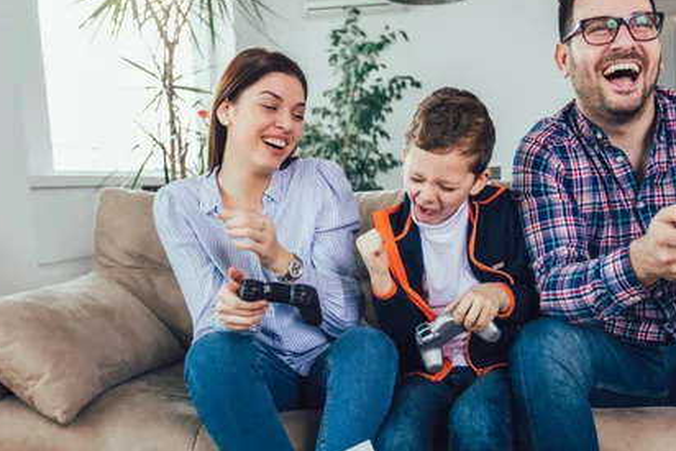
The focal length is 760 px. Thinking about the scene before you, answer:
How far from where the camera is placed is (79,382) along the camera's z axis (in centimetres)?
159

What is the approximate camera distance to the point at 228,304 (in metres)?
1.38

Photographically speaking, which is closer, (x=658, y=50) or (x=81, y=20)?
(x=658, y=50)

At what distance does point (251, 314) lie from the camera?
1388 mm

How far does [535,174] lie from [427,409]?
513 mm

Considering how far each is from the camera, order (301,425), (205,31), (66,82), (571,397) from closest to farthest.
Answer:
(571,397) → (301,425) → (66,82) → (205,31)

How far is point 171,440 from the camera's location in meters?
1.52

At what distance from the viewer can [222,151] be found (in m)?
1.73

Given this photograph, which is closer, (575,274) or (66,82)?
(575,274)

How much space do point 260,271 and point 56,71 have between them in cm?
209

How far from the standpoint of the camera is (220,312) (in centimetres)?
140

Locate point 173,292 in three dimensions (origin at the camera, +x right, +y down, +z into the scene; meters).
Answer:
(-0.43, 0.18, 2.03)

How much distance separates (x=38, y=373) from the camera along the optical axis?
1.56 m

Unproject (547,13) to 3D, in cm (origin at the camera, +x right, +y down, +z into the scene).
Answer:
(149, -150, 538)

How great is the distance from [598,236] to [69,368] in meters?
1.10

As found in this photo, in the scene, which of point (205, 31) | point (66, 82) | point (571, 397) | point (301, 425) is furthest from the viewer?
point (205, 31)

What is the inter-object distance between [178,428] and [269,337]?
10.0 inches

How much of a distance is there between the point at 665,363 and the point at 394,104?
14.5 feet

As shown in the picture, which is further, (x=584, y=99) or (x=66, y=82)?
(x=66, y=82)

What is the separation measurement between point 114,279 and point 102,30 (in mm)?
1941

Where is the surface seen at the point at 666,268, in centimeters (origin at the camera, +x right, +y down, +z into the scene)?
(51, 7, 116)

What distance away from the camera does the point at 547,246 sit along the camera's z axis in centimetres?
145

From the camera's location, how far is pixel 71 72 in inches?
134
